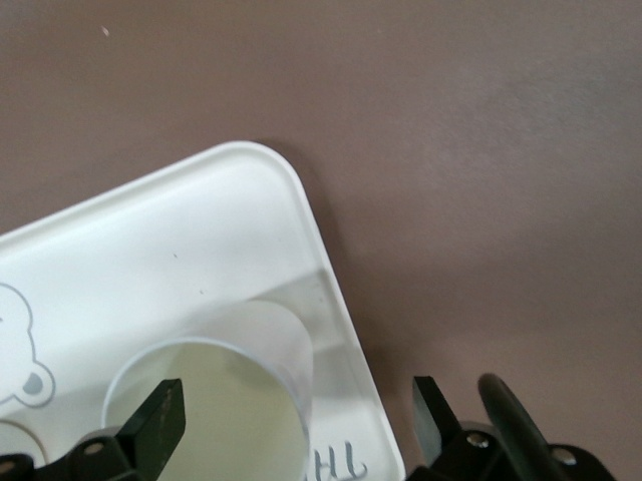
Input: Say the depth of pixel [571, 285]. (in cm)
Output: 19.7 cm.
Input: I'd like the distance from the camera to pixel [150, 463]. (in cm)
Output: 12.0 cm.
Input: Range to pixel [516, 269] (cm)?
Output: 19.9 cm.
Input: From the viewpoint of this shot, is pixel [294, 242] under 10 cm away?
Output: Nope.
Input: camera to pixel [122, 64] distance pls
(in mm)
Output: 207 mm.
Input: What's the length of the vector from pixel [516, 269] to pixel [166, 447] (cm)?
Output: 17.6 cm.
